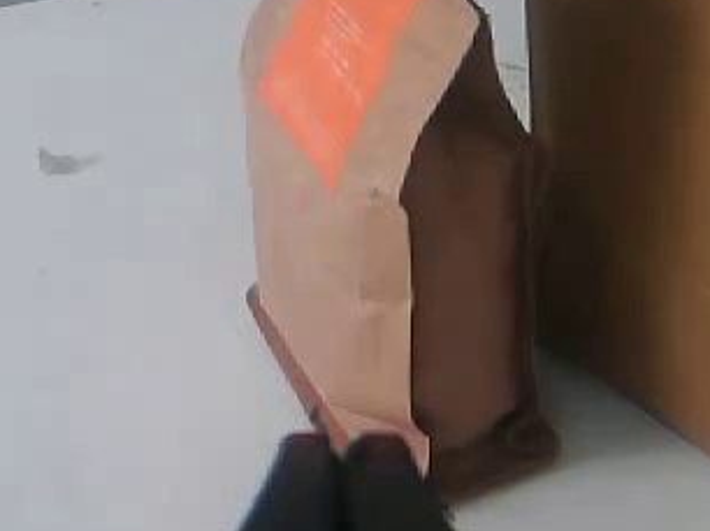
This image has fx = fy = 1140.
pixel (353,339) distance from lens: 320 mm
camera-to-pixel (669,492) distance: 338 mm
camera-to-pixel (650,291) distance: 330 mm
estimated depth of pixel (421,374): 312 mm
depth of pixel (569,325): 373 mm
